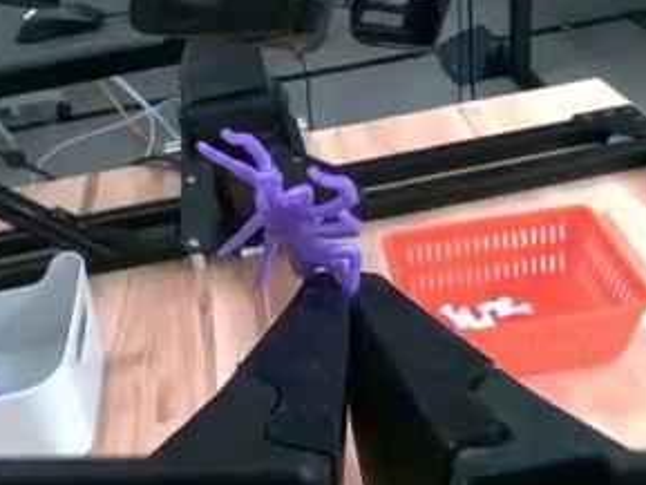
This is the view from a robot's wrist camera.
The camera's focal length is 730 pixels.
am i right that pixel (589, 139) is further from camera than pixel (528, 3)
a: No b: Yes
a: No
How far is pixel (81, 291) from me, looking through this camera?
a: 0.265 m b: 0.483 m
b: 0.483 m
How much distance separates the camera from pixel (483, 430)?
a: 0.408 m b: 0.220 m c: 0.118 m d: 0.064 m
d: 0.064 m
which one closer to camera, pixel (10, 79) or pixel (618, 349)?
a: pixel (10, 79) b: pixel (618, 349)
b: pixel (618, 349)
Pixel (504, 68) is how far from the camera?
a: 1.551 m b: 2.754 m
b: 2.754 m
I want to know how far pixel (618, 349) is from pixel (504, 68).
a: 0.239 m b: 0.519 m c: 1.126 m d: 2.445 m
d: 2.445 m
